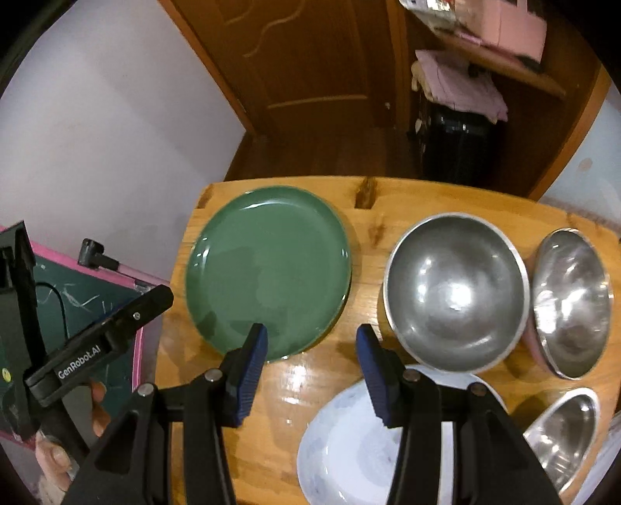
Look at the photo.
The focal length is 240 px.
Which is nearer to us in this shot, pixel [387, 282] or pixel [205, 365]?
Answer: pixel [387, 282]
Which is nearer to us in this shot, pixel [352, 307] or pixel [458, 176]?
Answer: pixel [352, 307]
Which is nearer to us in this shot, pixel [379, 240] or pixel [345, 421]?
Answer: pixel [345, 421]
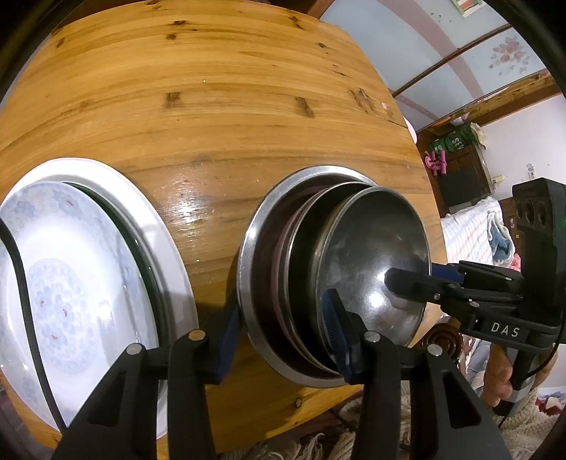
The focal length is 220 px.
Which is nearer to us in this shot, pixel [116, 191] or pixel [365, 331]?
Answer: pixel [365, 331]
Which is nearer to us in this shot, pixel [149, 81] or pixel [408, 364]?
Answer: pixel [408, 364]
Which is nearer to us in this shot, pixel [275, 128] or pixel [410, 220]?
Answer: pixel [410, 220]
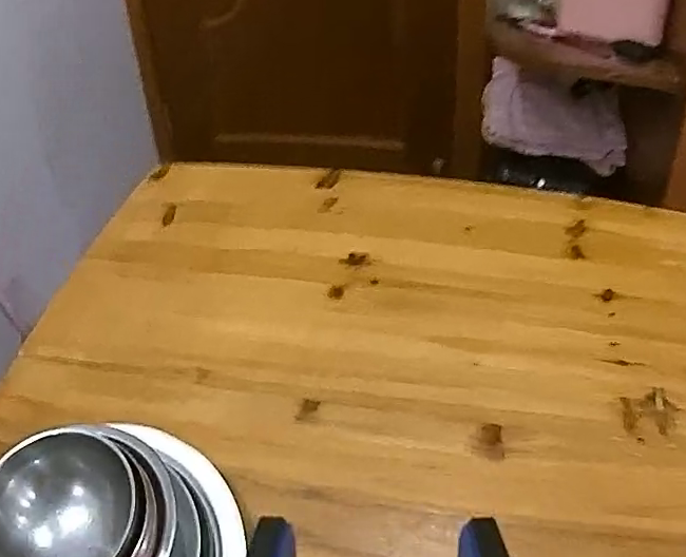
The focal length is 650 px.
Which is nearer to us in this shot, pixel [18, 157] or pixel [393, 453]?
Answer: pixel [393, 453]
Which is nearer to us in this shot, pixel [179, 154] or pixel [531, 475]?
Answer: pixel [531, 475]
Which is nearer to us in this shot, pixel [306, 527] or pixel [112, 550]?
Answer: pixel [112, 550]
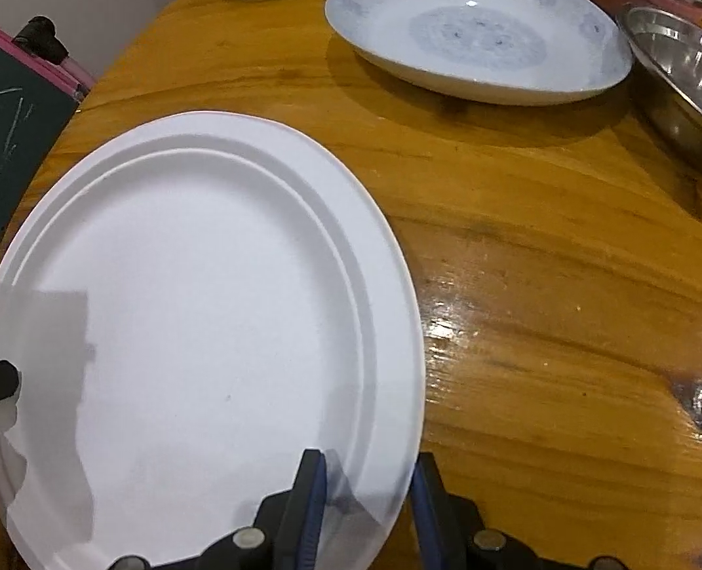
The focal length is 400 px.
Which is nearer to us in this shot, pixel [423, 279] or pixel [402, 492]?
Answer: pixel [402, 492]
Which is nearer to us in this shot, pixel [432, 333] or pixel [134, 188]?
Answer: pixel [432, 333]
